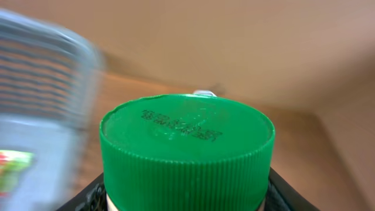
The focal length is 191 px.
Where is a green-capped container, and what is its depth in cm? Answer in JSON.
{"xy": [187, 146], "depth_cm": 5.7}
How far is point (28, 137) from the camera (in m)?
0.422
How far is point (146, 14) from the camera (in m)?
0.488
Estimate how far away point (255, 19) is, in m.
0.531
